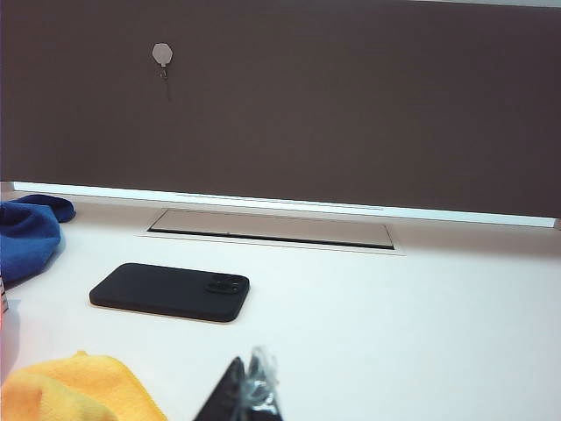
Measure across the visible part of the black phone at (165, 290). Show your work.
True span ≈ 16.5 cm
Edge pixels: (99, 283), (244, 300)
Span in pixels = √((244 - 99)² + (300 - 283)²) = 146 px
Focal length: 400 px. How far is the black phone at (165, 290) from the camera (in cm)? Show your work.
Depth = focal length × true span / span in pixels = 400 × 16.5 / 146 = 45.2 cm
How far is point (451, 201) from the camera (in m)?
0.693
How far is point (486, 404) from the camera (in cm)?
32.6
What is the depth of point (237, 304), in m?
0.425
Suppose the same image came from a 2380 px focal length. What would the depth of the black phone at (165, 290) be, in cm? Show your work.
Depth = focal length × true span / span in pixels = 2380 × 16.5 / 146 = 269.0 cm
